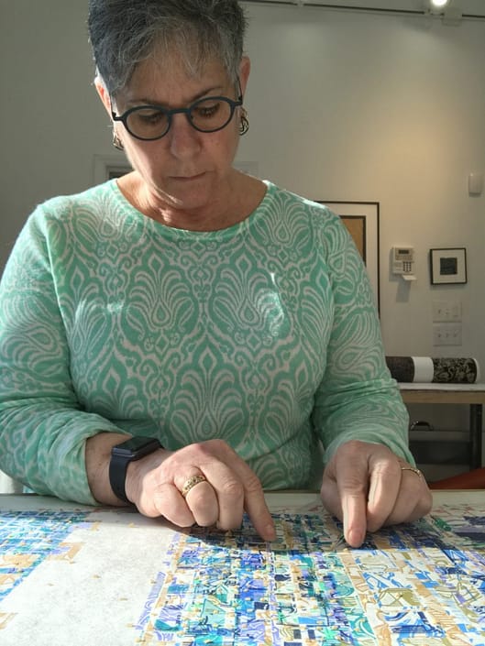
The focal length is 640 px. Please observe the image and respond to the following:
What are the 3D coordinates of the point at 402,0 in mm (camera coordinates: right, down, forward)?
(992, -1995, 3949)

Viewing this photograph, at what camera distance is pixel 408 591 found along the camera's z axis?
484 millimetres

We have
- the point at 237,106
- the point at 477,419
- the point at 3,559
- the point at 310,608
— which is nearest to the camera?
the point at 310,608

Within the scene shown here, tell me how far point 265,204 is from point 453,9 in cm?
359

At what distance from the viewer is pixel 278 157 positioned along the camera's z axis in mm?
3916

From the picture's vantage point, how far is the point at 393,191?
3.94m

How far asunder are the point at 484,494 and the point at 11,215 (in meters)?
3.53

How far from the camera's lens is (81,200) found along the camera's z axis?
0.99 metres

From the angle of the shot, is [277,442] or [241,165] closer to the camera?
[277,442]

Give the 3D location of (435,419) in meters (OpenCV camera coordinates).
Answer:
(1.19, 0.59, 3.92)

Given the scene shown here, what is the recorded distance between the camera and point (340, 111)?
3.94 metres

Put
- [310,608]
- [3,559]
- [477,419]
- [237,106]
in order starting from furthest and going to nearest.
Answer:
[477,419] → [237,106] → [3,559] → [310,608]

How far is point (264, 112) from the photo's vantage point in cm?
391

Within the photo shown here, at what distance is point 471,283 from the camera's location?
3.94 m

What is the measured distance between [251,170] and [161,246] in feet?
10.1

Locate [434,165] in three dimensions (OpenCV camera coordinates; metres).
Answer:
(1.19, -0.98, 3.98)

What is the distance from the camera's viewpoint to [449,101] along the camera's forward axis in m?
4.00

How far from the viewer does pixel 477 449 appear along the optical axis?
11.6ft

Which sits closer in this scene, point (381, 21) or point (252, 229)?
point (252, 229)

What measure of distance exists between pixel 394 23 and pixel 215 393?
3.77 m

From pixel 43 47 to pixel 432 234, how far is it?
260 centimetres

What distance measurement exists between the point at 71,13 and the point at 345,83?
171 cm

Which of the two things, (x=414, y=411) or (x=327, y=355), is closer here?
(x=327, y=355)
